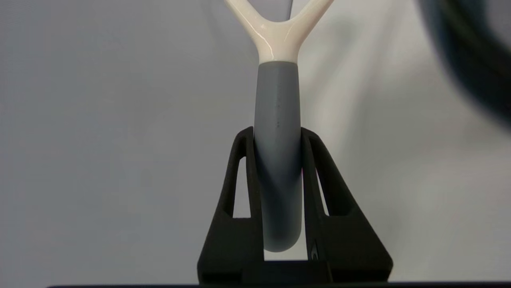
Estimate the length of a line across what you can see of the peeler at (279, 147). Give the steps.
Real span ≈ 10.5 cm
Opposite edges: (279, 22), (279, 251)
Span in the image = 251 - 22 = 229 px
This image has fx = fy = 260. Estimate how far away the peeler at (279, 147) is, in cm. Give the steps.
Distance from the camera = focal length × real span / span in the image = 260 × 10.5 / 229 = 11.9 cm
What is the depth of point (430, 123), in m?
0.157
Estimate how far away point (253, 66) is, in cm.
22.3
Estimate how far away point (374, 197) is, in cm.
19.4
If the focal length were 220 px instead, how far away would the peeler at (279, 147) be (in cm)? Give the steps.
Distance from the camera = focal length × real span / span in the image = 220 × 10.5 / 229 = 10.1 cm
